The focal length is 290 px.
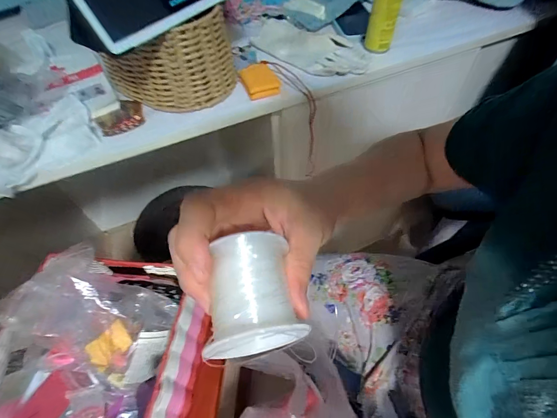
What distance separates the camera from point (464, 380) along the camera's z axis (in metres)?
0.291

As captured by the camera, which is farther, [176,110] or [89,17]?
[176,110]

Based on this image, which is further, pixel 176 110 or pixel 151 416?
pixel 176 110

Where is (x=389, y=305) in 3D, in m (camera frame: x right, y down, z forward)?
(0.179, 0.155, 0.467)

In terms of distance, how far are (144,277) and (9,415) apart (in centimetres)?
25.6

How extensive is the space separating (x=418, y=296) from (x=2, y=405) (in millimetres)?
646

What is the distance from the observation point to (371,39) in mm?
488

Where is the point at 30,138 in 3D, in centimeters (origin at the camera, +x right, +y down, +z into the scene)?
(-31.3, -8.9, 36.7)

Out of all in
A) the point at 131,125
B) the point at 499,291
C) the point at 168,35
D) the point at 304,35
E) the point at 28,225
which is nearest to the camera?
the point at 499,291

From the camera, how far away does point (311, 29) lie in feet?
1.782

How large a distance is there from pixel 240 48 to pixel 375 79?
246mm

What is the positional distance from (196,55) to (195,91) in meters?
0.047

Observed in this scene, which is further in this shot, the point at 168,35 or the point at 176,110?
the point at 176,110

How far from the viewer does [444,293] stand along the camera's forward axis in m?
0.463

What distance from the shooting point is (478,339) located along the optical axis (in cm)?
27.5

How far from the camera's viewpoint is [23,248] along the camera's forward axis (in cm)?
111.5

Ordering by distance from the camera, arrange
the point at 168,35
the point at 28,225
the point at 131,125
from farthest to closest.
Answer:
the point at 28,225 → the point at 131,125 → the point at 168,35

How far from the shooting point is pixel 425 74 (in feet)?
1.721

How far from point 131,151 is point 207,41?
0.174 m

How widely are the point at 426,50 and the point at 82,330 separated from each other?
73.5cm

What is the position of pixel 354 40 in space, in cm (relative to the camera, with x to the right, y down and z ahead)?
(13.7, -30.3, 52.3)

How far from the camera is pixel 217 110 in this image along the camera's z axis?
425mm

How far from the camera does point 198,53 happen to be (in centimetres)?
37.1
